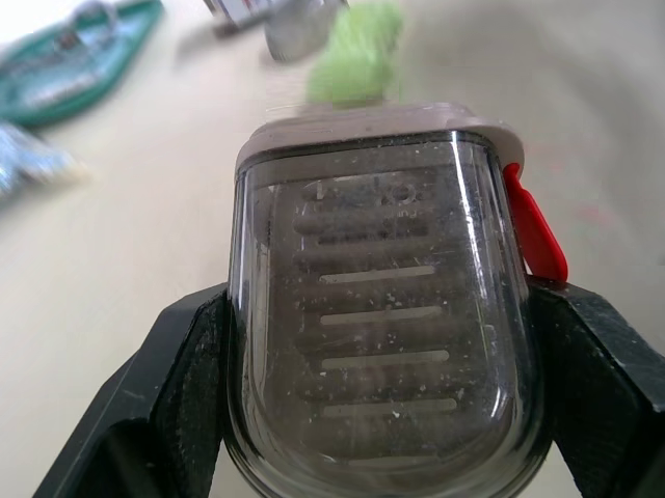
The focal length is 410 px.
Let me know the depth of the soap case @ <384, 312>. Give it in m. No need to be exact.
Roughly 0.08m.
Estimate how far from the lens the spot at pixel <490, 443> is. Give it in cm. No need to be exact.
Roughly 7cm.
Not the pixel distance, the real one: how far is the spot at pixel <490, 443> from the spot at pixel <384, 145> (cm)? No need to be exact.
Roughly 6cm.
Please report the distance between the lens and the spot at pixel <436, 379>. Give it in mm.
Roughly 72mm.
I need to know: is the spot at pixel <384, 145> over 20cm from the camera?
No.
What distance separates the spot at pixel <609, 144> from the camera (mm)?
Roughly 159mm.
